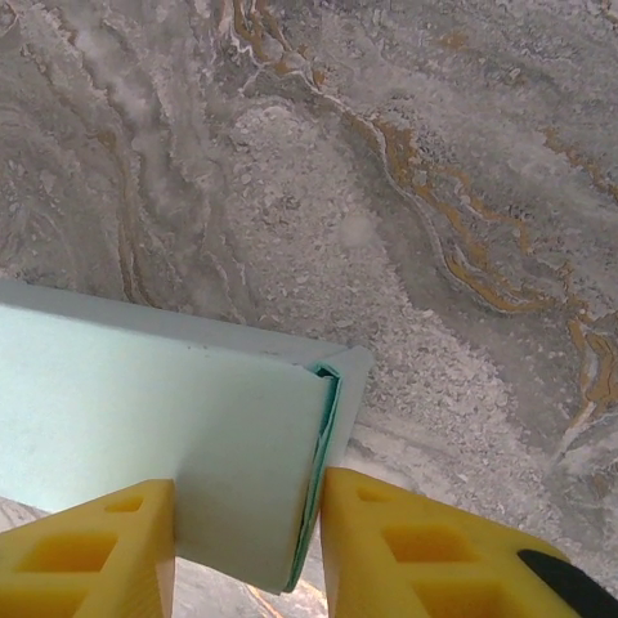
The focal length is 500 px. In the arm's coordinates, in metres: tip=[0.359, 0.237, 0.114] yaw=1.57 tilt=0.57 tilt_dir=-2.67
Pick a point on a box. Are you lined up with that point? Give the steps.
Box: at (62, 399)
Spot straight below the gripper: (249, 499)
Offset right in the picture ~ -0.038 m
Offset up in the picture ~ 0.019 m
Picture right, in the arm's axes = (cos(yaw), sin(yaw)) = (cos(1.57), sin(1.57)) = (0.001, 1.000)
Picture up, in the arm's axes = (-sin(yaw), cos(yaw)) = (-1.000, 0.001)
Move = offset right * picture right + offset up * picture up = -0.038 * (0.001, 1.000) + 0.019 * (-1.000, 0.001) = (-0.019, -0.038) m
New position = tip + move = (0.359, 0.237) + (-0.019, -0.038) = (0.340, 0.199) m
Length of the move = sqrt((-0.019)**2 + (-0.038)**2) = 0.042 m
Lined up (within 0.02 m)? 0.042 >= 0.02, so no
